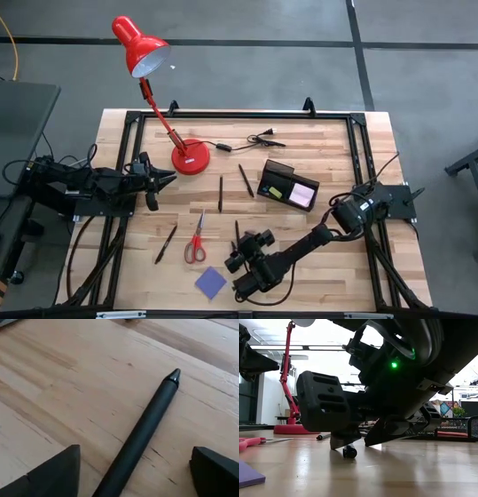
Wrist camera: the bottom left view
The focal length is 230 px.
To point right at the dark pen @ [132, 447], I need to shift 0.3 centimeters to the left and 0.3 centimeters up.
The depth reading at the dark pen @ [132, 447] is 11.1 centimeters.
